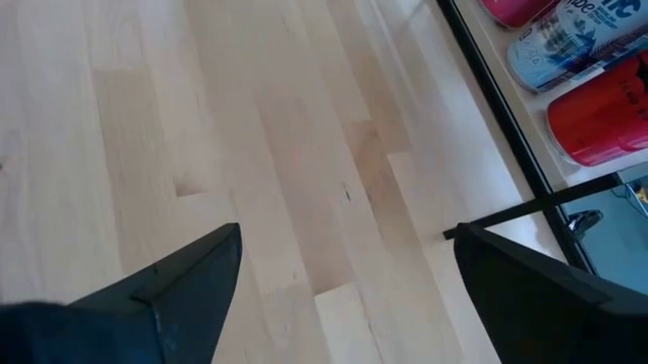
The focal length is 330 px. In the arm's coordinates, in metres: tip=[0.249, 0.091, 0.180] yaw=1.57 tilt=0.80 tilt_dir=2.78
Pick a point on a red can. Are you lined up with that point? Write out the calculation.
Red can: at (597, 116)
Where the gripper would land if lowered straight down: (258, 284)
Error right in the image ≈ 0.219 m
Error up in the image ≈ 0.114 m
Image right, in the arm's axes = (cos(yaw), sin(yaw)) = (cos(1.57), sin(1.57)) = (0.001, 1.000)
Image up, in the arm's axes = (-sin(yaw), cos(yaw)) = (-1.000, 0.001)
Move = error right × image right + error up × image up = 0.219 × (0.001, 1.000) + 0.114 × (-1.000, 0.001) = (-0.114, 0.219) m
Target = tip + move = (0.249, 0.091) + (-0.114, 0.219) = (0.135, 0.310) m
Distance to move = √((-0.114)² + 0.219²) = 0.247 m
Lined up (within 0.02 m)? 0.247 ≥ 0.02, so no
